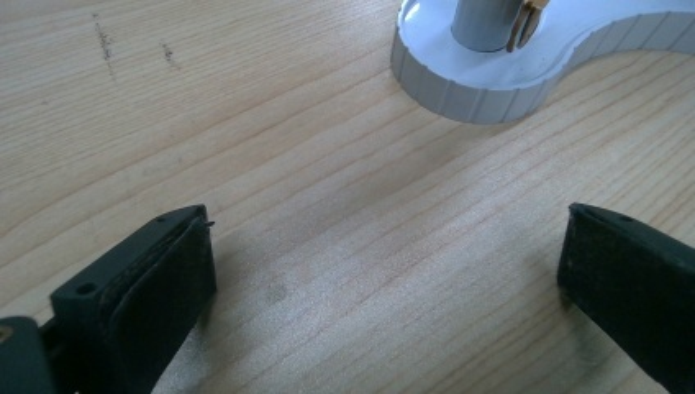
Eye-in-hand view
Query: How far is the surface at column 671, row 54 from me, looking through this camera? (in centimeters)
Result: 13.1 centimeters.
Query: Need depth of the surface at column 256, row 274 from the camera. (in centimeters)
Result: 9.6 centimeters.
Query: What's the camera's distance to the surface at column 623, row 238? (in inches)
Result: 2.7 inches.
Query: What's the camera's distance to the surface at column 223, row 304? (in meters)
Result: 0.093 meters.
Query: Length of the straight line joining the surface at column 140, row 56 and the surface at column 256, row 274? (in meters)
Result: 0.099 meters.
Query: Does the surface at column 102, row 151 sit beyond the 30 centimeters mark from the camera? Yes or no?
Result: No.
